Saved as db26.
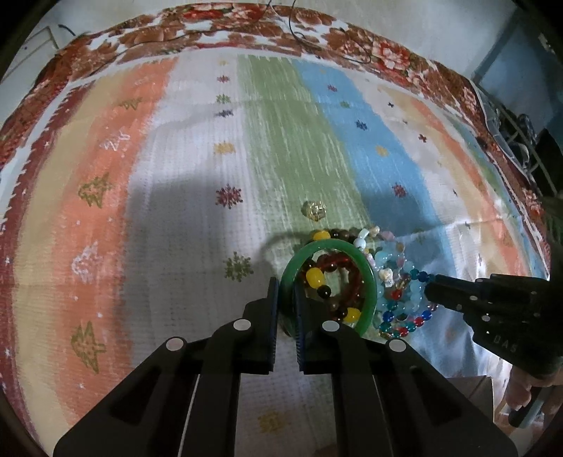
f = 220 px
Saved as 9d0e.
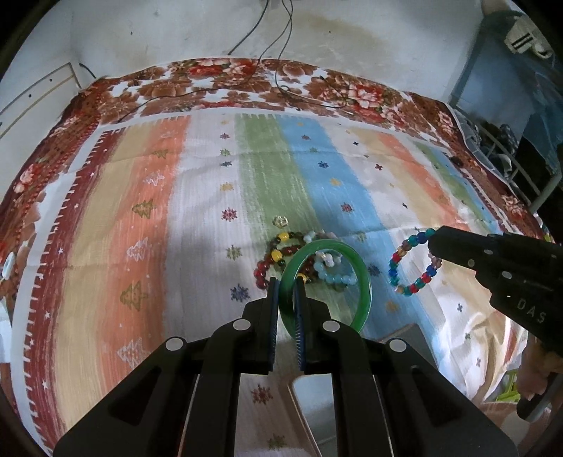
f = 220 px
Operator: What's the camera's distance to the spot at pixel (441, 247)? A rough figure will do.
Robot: 122 mm
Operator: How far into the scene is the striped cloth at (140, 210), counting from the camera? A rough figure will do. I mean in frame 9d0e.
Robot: 270 mm
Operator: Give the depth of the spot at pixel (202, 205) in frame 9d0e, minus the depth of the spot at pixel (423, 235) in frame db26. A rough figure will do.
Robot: 91 mm
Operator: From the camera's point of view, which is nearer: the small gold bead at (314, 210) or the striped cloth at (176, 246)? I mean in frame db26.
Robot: The striped cloth
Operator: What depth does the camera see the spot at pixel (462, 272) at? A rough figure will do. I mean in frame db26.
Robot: 204 mm
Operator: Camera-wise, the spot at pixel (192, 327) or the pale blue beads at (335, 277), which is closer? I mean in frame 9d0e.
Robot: The spot at pixel (192, 327)
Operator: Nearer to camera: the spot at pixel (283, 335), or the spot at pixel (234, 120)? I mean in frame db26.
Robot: The spot at pixel (283, 335)
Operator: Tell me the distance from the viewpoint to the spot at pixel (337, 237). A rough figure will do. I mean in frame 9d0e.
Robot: 313 mm
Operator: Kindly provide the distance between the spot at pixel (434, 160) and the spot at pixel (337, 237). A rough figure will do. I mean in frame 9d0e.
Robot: 600 mm
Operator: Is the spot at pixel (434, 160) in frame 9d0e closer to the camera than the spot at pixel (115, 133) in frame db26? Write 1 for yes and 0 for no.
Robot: 0
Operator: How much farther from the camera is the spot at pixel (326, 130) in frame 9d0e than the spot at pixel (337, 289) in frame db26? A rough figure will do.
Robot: 362 mm
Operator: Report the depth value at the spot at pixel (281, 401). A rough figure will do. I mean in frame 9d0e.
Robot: 169 mm
